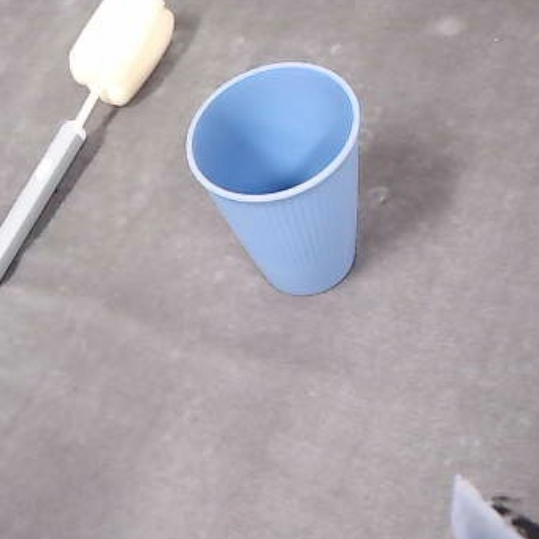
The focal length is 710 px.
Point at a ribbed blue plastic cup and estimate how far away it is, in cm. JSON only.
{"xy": [271, 143], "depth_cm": 38.9}
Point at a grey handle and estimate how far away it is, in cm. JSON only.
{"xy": [70, 135], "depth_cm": 50.8}
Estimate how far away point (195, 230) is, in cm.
46.1
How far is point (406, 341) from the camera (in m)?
0.39
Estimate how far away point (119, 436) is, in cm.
41.2
